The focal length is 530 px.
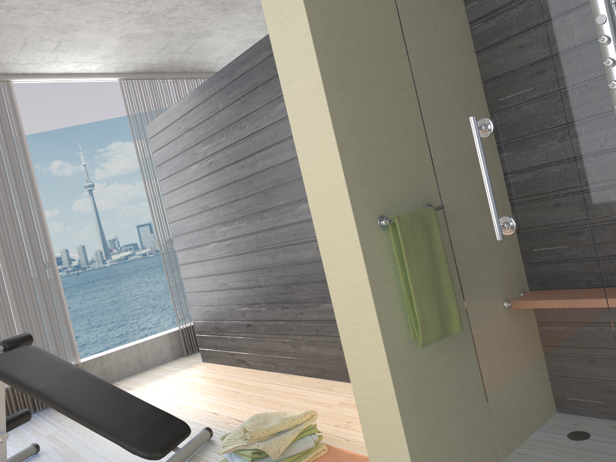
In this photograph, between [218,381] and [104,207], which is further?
[104,207]

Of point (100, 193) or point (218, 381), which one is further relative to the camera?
point (100, 193)

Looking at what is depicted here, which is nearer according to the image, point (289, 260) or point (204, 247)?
point (289, 260)

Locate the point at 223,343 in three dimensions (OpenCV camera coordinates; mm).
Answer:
(-691, 922, 4358)

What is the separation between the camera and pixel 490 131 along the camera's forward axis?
1.26 meters

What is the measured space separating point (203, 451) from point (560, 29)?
244cm

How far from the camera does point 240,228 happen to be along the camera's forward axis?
3819mm

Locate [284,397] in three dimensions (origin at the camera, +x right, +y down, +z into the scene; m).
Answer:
(-0.14, 1.01, 3.24)

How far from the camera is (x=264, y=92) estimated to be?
130 inches

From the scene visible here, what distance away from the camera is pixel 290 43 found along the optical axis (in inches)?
67.4

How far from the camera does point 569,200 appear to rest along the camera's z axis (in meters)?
1.16

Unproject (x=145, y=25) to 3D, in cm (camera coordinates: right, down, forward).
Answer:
(-126, -159, 413)

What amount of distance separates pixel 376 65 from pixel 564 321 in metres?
1.02

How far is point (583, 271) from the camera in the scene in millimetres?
1166

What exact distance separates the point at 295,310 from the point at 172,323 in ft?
102

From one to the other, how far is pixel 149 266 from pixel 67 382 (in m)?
31.3

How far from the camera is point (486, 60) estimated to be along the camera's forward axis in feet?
4.08

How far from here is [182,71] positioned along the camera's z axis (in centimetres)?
539

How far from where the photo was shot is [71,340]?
456 cm

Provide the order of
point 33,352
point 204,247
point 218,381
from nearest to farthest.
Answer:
point 33,352
point 218,381
point 204,247

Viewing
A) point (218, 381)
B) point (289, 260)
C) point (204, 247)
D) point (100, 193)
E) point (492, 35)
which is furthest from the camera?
point (100, 193)

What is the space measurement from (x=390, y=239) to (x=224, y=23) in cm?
338

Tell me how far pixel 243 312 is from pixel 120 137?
31435mm
